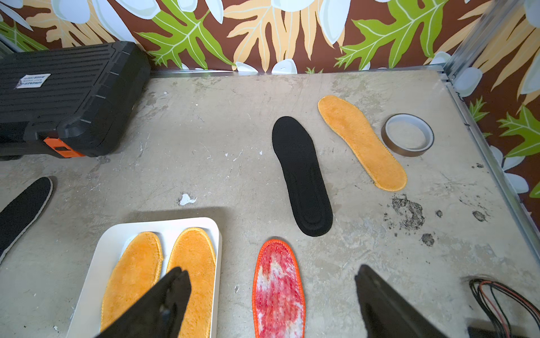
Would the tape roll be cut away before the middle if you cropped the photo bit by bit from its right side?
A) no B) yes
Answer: B)
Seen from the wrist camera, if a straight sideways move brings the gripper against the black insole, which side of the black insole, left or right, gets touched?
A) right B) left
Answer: B)
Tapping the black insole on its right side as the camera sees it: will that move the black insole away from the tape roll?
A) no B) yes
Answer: B)
